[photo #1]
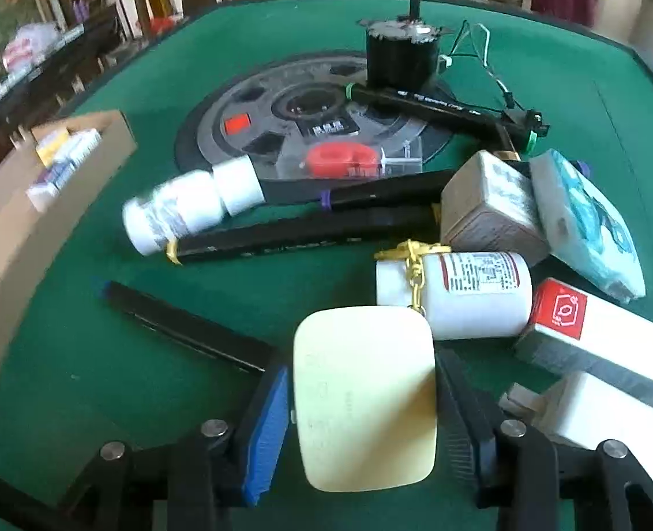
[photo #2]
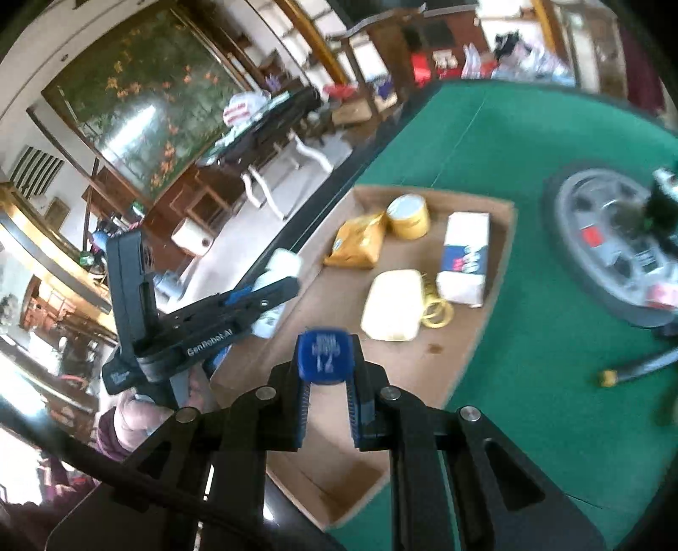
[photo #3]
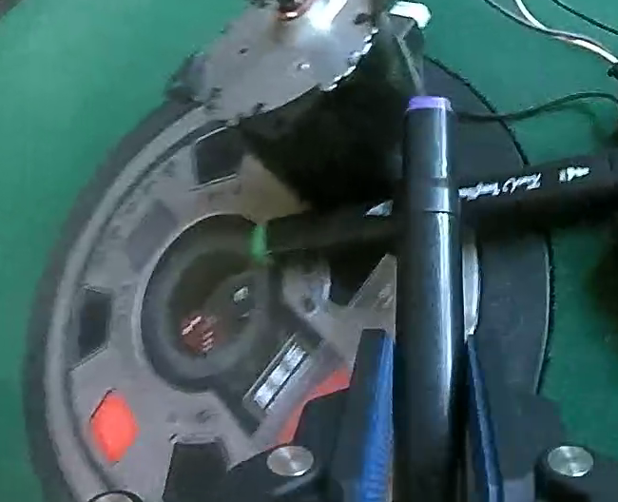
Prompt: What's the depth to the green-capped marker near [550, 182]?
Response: 151mm

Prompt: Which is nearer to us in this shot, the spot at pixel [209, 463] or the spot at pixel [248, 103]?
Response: the spot at pixel [248, 103]

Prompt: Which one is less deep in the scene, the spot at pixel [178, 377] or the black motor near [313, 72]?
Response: the black motor near [313, 72]

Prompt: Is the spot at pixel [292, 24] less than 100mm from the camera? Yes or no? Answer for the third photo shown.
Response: no

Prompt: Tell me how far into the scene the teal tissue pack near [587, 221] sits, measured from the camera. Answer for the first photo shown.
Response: 109mm

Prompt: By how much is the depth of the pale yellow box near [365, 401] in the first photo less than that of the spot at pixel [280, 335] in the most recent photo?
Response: 96mm

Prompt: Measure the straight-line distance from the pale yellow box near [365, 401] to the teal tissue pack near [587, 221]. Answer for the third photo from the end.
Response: 105mm

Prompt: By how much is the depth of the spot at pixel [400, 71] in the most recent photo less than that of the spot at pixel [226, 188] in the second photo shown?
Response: 2135mm

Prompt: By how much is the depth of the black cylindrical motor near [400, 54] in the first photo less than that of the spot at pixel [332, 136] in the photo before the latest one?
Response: 2071mm

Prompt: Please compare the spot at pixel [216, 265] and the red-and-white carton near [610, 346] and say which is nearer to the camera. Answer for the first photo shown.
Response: the red-and-white carton near [610, 346]

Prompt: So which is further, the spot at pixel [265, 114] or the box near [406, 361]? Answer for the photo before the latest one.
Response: the spot at pixel [265, 114]

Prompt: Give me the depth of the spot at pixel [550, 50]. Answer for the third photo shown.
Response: 187mm

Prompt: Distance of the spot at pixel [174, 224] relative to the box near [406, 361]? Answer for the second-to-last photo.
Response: 2529mm

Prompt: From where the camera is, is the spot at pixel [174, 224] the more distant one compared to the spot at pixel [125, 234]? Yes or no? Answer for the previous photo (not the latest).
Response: yes

